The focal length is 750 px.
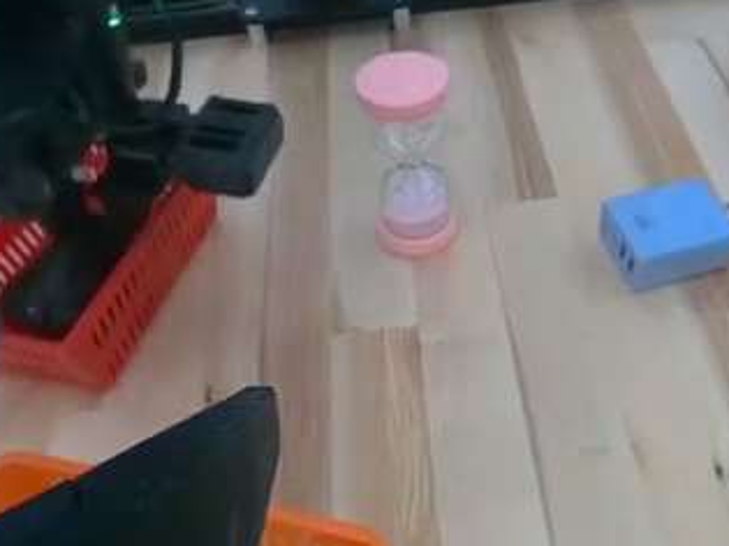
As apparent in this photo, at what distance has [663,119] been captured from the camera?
457mm

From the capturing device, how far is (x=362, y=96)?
0.35 m

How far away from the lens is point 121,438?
36.0cm

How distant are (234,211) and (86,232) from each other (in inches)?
3.45

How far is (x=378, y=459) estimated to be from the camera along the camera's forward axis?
33.3 centimetres

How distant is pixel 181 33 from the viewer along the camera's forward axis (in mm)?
585

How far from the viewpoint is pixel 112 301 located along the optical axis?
1.169ft

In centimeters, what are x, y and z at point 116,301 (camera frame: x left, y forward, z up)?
(11.4, 36.3, -1.4)

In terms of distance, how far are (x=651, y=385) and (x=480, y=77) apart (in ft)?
0.86

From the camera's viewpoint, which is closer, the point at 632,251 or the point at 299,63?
the point at 632,251

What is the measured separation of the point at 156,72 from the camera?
564 millimetres

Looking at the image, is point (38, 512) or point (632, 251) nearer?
point (38, 512)

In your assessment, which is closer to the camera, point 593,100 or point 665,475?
point 665,475

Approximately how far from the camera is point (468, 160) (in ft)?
1.50

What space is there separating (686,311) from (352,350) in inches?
6.60

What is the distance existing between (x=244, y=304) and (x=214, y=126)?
0.345 ft

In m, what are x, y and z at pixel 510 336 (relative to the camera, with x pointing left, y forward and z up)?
(-0.072, 0.365, -0.031)
